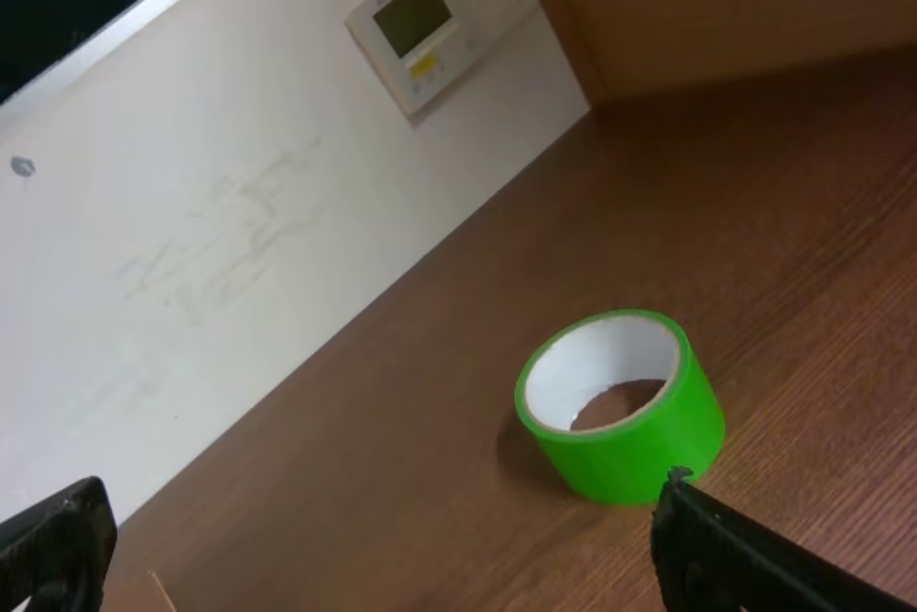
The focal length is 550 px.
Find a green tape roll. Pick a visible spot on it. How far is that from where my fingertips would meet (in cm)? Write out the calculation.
Where the fingertips would meet: pixel (382, 507), depth ≈ 9.5 cm
Green tape roll: pixel (620, 347), depth ≈ 30.8 cm
Forward = object depth - fingertip depth = 30.8 - 9.5 = 21.3 cm
Right of the fingertips ≈ 13.3 cm
Down from the fingertips ≈ -1.1 cm
Total distance = √(forward² + right² + down²) = √(21.3² + 13.3² + (-1.1)²) = 25.1 cm
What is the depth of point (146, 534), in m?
0.548
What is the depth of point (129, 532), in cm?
57.6
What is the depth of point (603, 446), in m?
0.247
